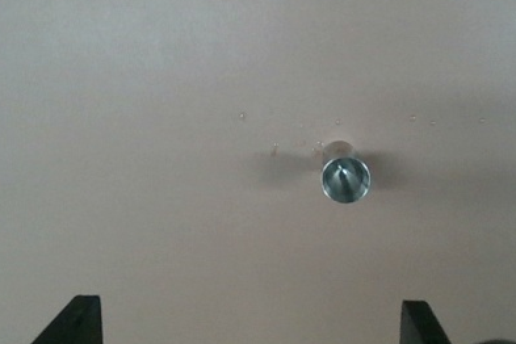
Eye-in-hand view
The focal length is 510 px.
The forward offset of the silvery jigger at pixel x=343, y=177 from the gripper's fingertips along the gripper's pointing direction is 13.5 inches.
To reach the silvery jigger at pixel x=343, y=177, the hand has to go right.
